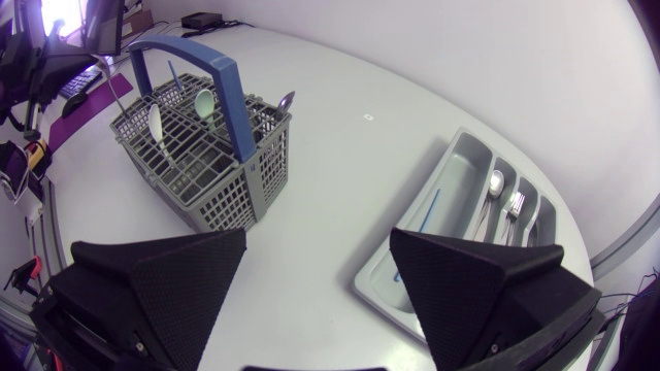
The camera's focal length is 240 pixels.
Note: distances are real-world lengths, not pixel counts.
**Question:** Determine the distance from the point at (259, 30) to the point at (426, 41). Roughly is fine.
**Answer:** 64cm

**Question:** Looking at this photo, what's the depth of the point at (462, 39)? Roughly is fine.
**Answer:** 44cm

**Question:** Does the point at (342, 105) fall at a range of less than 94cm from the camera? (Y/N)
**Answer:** Y

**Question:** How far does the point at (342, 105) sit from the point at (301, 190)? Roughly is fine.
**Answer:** 23cm

